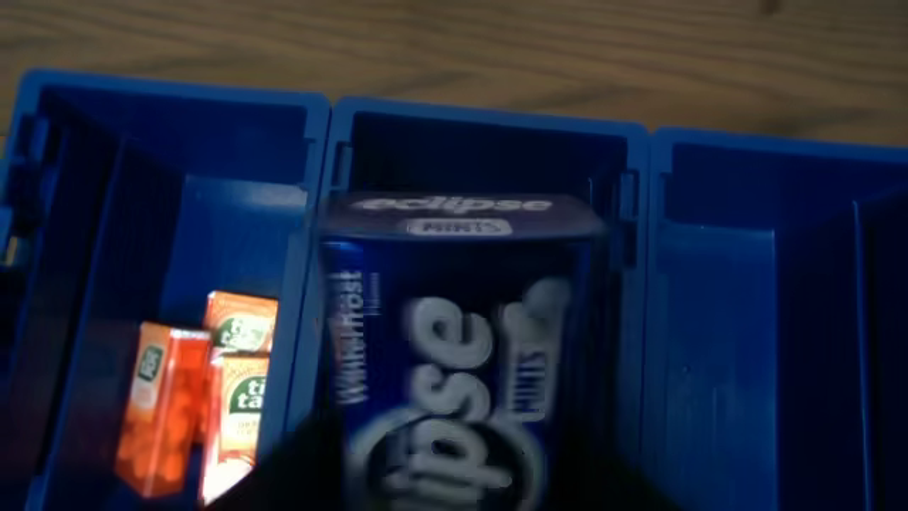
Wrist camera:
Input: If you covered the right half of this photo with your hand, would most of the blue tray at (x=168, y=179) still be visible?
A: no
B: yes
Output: B: yes
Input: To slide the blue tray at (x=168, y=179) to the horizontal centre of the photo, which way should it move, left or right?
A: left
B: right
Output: B: right
